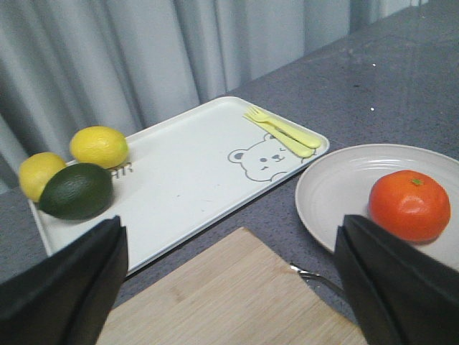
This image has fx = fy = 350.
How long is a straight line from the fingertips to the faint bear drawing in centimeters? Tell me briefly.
Estimated at 38.0 cm.
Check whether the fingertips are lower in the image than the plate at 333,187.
Yes.
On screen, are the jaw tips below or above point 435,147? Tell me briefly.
The jaw tips appear below point 435,147 in the image.
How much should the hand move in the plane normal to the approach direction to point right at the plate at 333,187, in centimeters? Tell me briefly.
Shift 12.7 cm to the right and 10.8 cm down.
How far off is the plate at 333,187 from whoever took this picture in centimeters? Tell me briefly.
42.0 cm.
